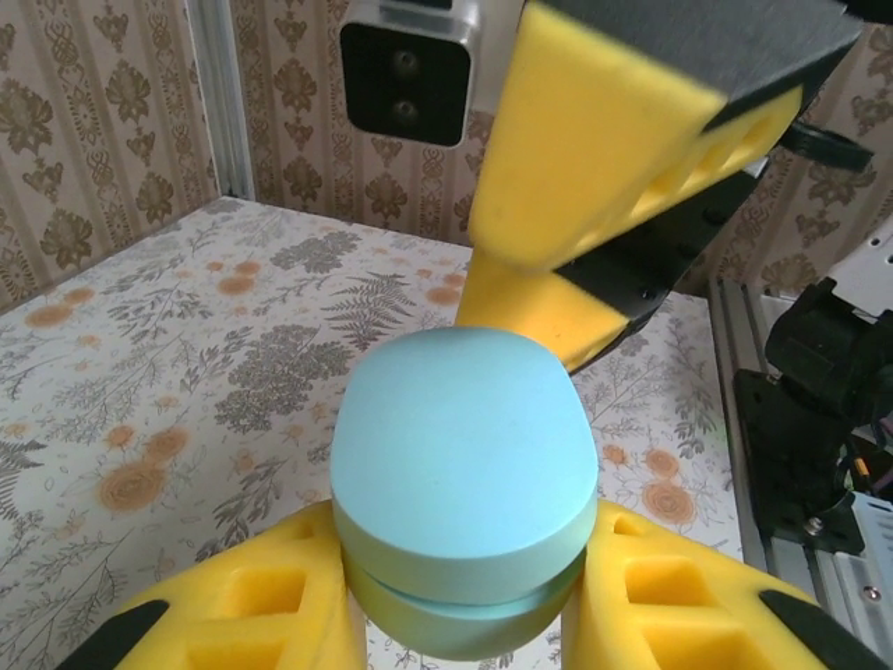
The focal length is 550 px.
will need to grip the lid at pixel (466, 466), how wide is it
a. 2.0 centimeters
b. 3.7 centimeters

b. 3.7 centimeters

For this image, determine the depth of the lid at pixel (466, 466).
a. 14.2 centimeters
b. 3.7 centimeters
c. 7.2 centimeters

c. 7.2 centimeters

